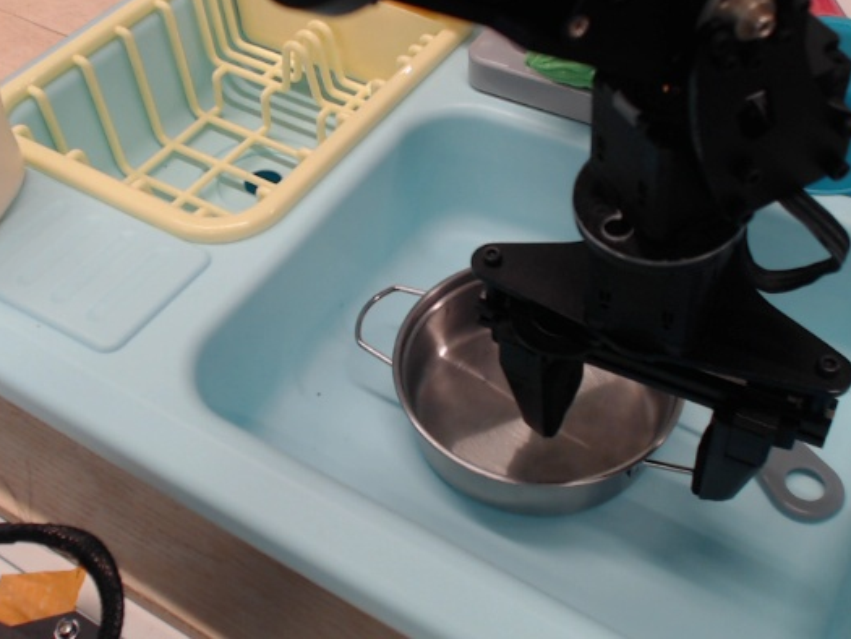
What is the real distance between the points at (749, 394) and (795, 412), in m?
0.01
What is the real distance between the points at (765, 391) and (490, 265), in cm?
8.0
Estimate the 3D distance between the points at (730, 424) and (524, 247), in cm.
7.3
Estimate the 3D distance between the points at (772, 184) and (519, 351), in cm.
9.7
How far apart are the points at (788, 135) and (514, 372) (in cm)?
12.0
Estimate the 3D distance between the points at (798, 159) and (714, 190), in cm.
2.0
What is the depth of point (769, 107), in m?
0.20
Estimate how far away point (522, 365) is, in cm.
28.3
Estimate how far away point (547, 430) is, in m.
0.31
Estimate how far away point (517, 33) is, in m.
0.15
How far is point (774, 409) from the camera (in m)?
0.25
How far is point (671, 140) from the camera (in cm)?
19.1
